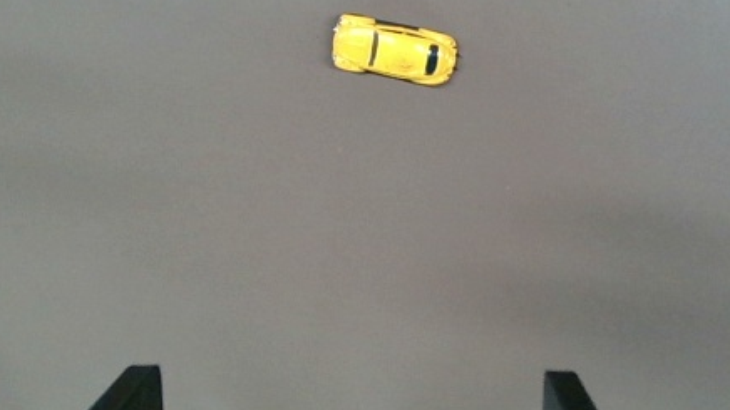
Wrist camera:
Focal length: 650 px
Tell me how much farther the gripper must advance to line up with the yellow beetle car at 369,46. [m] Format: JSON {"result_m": 0.396}
